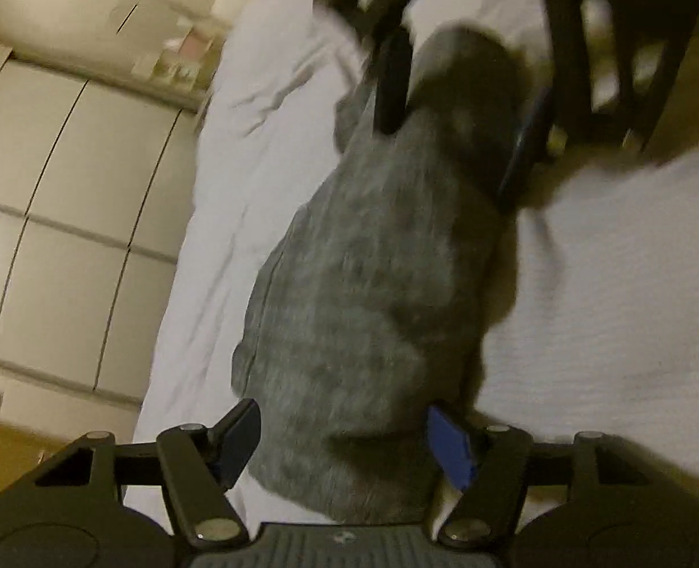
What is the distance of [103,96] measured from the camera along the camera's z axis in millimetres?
1763

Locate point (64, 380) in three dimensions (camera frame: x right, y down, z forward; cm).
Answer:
(-131.1, 42.3, 156.9)

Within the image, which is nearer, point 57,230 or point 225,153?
point 225,153

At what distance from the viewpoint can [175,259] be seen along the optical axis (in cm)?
190.4

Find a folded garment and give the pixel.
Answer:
(375, 284)

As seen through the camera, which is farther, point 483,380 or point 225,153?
point 225,153

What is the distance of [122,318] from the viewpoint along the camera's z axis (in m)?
1.75

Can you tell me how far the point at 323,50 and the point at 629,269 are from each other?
0.54m

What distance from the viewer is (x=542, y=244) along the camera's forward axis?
16.3 centimetres

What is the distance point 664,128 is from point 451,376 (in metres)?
0.13

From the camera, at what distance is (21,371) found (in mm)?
1462

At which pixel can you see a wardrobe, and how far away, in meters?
(32, 215), 1.557 meters

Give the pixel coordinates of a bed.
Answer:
[638, 295]

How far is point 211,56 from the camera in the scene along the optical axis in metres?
1.60

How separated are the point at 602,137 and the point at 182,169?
2135mm

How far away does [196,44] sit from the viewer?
153.8 cm

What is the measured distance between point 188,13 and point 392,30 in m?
1.80

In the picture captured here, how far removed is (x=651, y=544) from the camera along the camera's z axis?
44 millimetres

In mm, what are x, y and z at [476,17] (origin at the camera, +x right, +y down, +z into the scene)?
(91, -195, 251)
